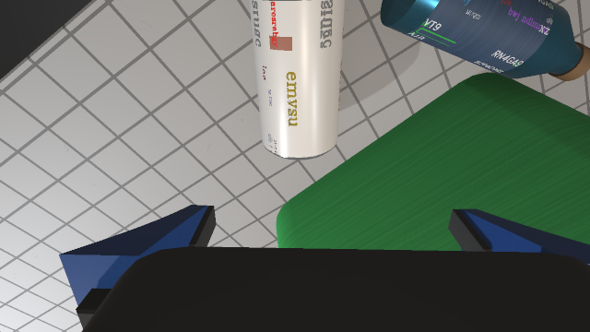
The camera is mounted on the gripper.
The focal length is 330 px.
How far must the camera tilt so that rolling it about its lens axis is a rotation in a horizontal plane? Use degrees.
34 deg
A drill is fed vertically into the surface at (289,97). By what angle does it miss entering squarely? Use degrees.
18 deg
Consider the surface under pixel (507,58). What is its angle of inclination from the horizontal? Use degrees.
35 deg
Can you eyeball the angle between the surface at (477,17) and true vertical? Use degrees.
85 deg
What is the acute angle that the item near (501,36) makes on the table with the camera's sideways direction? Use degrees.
21 deg
